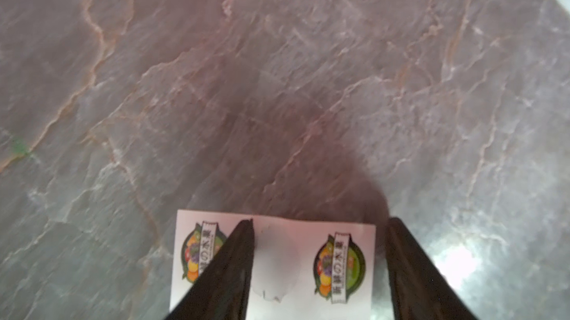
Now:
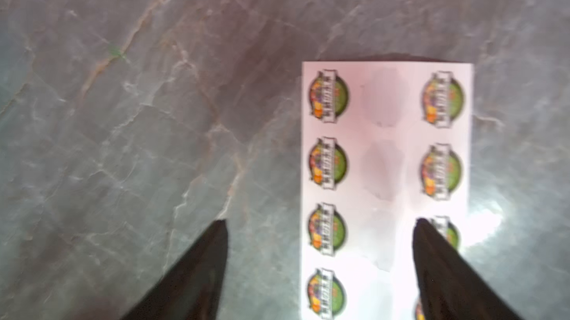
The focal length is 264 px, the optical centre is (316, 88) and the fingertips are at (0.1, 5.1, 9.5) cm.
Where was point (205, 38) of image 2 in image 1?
[146, 134]
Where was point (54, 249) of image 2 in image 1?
out of view
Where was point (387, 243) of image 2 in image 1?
out of view
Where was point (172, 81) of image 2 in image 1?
[99, 190]
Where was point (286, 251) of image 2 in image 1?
out of view
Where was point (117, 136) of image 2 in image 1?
[12, 265]
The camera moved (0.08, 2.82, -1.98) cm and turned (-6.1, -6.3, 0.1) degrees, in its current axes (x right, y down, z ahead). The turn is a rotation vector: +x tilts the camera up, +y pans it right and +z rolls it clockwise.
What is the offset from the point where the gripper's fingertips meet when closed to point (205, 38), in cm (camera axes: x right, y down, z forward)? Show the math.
Same point in image 1: (146, 134)
Lens distortion: small, but non-square pixels can throw off triangulation
Depth by eye ≈ 13.0 cm
Right of the camera ≈ -5.5 cm
Down from the camera ≈ -2.3 cm
From the fingertips = (right, down, depth) − fingertips = (-5.5, -2.3, 13.0) − (0.1, 5.1, 9.5) = (-5.6, -7.4, 3.5) cm
Is that point where the fingertips would close? no
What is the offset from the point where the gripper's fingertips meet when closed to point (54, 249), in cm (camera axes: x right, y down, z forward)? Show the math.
Same point in image 1: out of view, so can't triangulate
Depth by eye ≈ 14.8 cm
Right of the camera ≈ -14.7 cm
Down from the camera ≈ 8.5 cm
From the fingertips = (right, down, depth) − fingertips = (-14.7, 8.5, 14.8) − (0.1, 5.1, 9.5) = (-14.8, 3.4, 5.3) cm
Is that point where the fingertips would close? no
